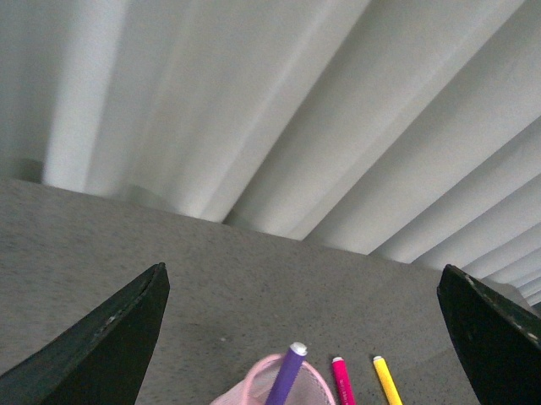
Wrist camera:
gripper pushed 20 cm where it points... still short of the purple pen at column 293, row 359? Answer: no
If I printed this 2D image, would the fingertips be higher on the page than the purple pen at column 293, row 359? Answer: yes
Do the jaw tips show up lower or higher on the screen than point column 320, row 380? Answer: higher
